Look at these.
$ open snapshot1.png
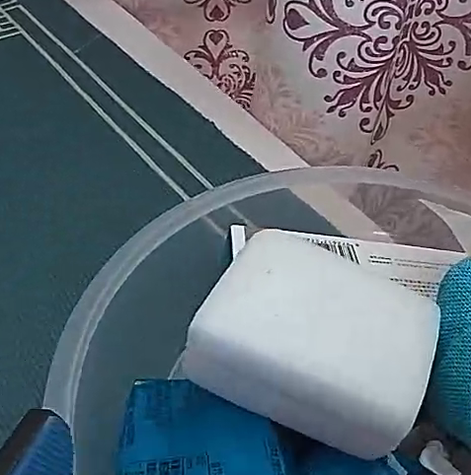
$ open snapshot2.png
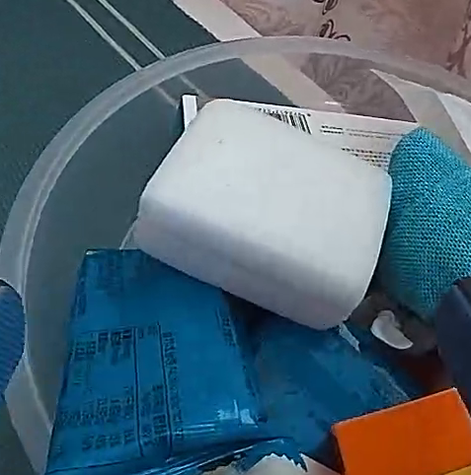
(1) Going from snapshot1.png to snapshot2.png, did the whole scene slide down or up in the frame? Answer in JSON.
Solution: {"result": "up"}
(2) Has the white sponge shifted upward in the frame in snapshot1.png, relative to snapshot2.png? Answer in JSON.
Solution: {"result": "no"}
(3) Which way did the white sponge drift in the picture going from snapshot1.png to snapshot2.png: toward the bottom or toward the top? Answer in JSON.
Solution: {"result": "toward the top"}
